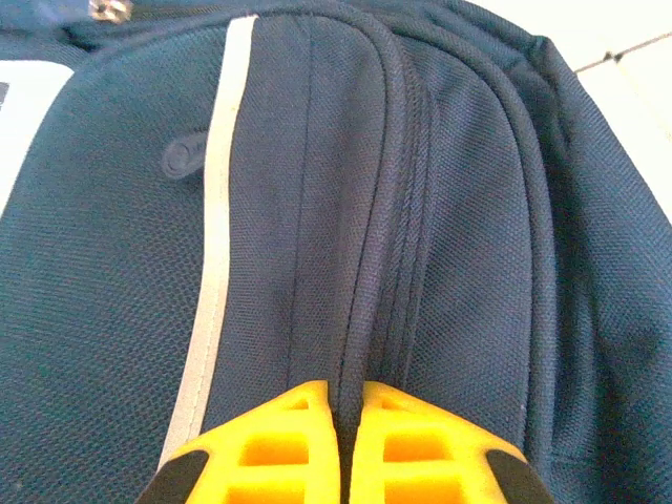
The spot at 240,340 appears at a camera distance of 4.7 in.
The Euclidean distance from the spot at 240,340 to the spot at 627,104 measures 7.9 in.
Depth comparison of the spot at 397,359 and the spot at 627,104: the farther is the spot at 627,104.
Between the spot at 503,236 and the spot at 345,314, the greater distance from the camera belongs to the spot at 503,236.
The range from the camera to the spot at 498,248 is 4.4 in.
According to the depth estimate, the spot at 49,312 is 5.2 in from the camera.
